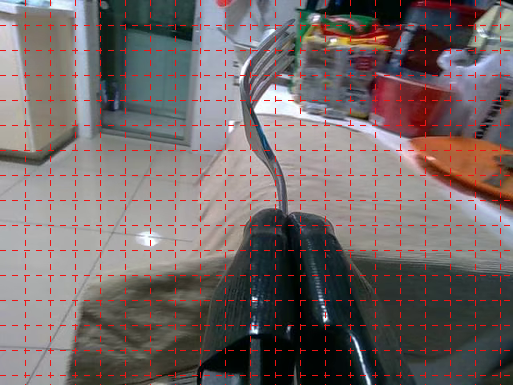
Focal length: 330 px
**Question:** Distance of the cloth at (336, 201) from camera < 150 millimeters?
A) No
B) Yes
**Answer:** A

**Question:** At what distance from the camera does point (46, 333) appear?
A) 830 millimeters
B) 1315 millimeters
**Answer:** A

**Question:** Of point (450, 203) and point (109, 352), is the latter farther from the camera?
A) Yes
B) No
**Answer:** B

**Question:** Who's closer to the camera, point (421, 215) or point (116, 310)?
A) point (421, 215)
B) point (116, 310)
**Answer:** B

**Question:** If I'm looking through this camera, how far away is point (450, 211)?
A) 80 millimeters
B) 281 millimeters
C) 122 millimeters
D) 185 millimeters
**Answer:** B

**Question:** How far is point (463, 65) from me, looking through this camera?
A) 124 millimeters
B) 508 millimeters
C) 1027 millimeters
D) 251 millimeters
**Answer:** B

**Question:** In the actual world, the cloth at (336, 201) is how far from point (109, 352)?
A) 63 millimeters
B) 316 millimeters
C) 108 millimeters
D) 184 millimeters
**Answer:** D

